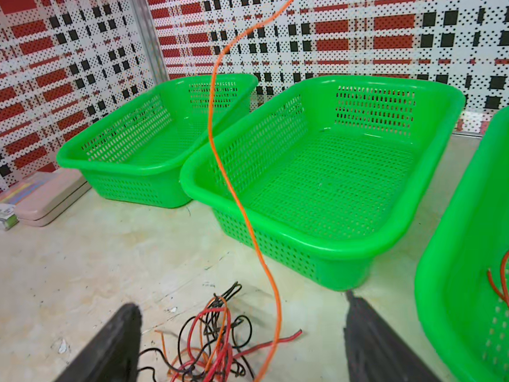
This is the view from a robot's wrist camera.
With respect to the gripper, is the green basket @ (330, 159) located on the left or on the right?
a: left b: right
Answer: b
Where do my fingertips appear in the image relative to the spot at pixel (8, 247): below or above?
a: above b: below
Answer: b
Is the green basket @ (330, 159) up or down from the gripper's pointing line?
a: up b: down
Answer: b
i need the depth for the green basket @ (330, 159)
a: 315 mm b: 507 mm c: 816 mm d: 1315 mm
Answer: b
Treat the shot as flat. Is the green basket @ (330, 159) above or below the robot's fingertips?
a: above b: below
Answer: a
